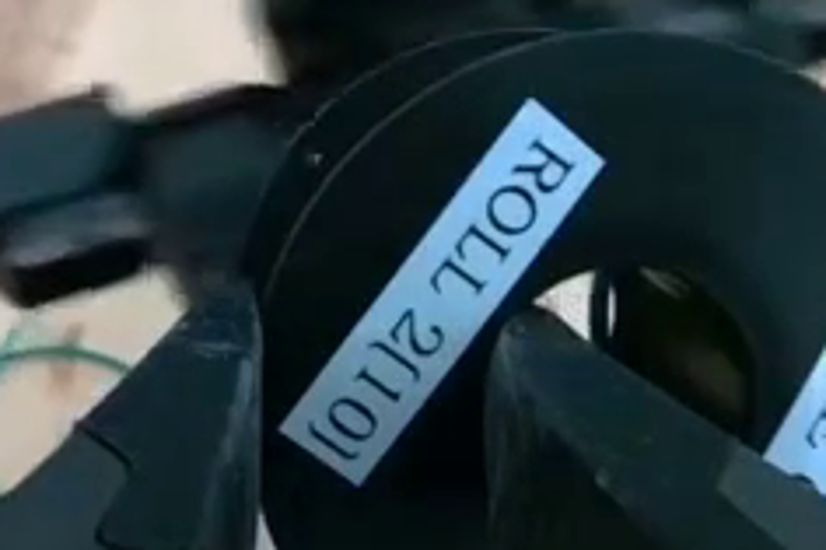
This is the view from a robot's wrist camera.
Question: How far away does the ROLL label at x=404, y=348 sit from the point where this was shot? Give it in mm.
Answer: Around 104 mm.

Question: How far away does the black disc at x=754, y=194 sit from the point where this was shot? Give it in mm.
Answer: Around 109 mm.

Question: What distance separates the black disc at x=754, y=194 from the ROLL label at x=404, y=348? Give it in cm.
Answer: Around 3.7 cm.

